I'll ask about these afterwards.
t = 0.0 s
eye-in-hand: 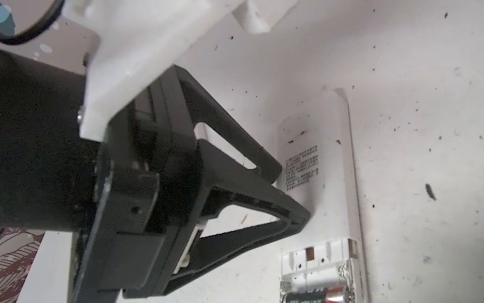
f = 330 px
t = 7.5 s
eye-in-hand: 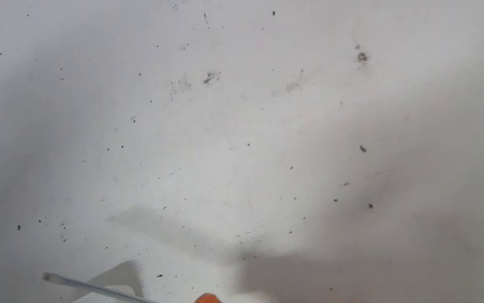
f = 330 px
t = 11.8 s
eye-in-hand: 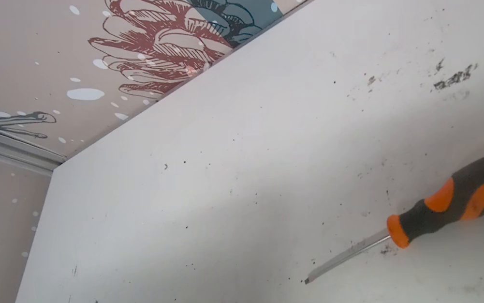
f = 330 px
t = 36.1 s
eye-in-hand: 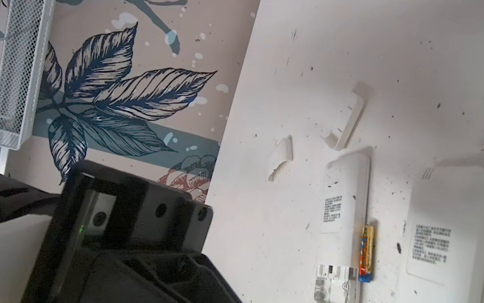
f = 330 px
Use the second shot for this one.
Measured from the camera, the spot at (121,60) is 9.4 inches away.
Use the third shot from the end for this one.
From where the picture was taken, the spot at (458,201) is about 4.1 inches away.
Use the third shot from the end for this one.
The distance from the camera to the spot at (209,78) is 7.5 inches.
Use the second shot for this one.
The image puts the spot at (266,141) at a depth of 6.3 inches.
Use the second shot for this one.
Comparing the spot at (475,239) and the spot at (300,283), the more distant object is the spot at (300,283).
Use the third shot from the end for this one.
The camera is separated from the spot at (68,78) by 10.5 inches.
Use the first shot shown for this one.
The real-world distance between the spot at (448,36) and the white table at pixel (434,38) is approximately 0.3 inches.
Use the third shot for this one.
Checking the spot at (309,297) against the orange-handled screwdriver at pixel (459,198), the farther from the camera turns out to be the spot at (309,297).
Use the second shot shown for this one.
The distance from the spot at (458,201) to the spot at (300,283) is 2.8 inches.
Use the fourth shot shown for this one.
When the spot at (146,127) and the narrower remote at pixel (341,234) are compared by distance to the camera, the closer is the narrower remote at pixel (341,234).
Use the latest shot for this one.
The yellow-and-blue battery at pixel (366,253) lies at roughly 9.4 inches from the camera.
